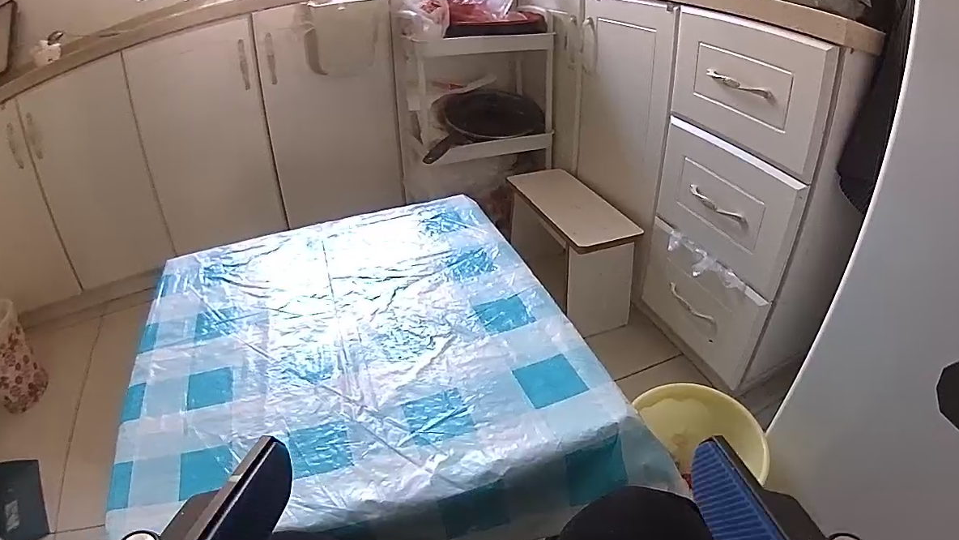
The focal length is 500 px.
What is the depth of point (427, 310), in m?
0.566
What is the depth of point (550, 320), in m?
0.540
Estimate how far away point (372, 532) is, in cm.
35.5
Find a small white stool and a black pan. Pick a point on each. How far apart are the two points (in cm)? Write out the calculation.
Small white stool: pixel (556, 207), depth ~ 112.6 cm
Black pan: pixel (475, 116), depth ~ 128.9 cm
Gap in the image plane ~ 34.2 cm
Depth gap = 128.9 - 112.6 = 16.3 cm
Distance = sqrt(gap in the image plane**2 + depth gap**2) = sqrt(34.2**2 + 16.3**2) = 37.9 cm
